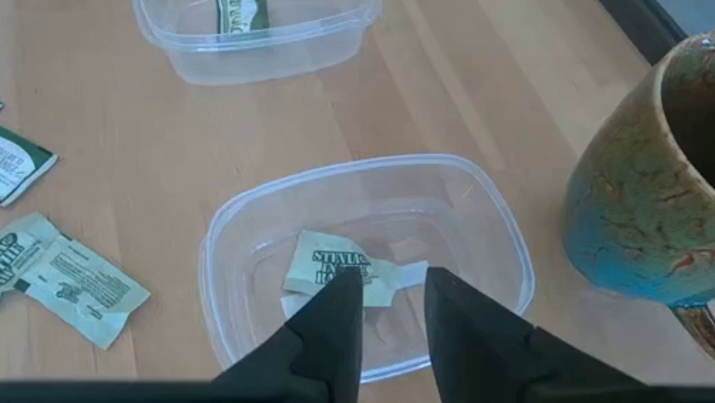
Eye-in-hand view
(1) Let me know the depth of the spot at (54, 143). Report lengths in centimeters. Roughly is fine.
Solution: Roughly 27 centimeters
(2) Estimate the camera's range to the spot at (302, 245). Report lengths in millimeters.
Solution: Roughly 251 millimeters
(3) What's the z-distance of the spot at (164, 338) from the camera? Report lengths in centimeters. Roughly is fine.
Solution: Roughly 23 centimeters
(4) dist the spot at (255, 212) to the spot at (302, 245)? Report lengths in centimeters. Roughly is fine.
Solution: Roughly 3 centimeters
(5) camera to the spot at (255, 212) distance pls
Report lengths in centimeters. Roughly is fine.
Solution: Roughly 24 centimeters
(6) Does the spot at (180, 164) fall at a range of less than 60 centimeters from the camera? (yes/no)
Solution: Yes
